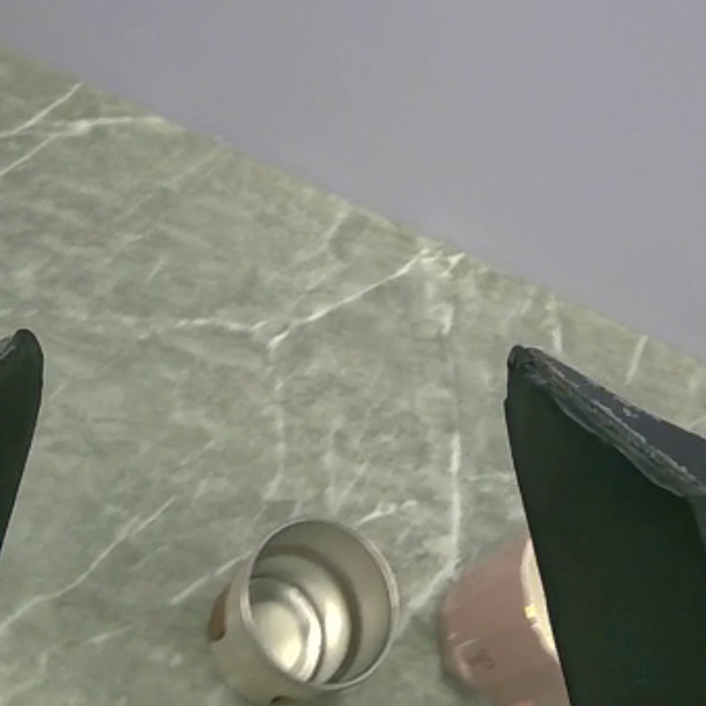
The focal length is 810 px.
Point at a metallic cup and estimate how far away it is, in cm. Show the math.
Pixel: (303, 622)
Edge pixels: (235, 688), (374, 549)
Apparent size = √((374 − 235)² + (688 − 549)²) = 197 px
True size ≈ 10.1 cm
Distance = focal length × true size / apparent size = 810 × 10.1 / 197 = 41.5 cm
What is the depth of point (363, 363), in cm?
56.8
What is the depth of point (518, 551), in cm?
40.6
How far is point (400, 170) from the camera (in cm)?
62.8
